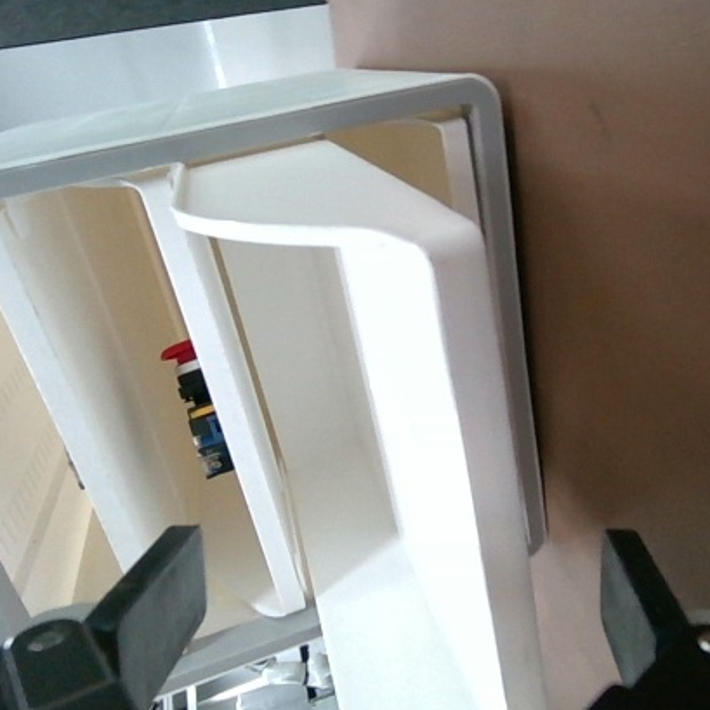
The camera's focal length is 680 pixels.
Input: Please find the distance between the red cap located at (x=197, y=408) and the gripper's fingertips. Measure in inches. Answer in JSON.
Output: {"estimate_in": 9.1}
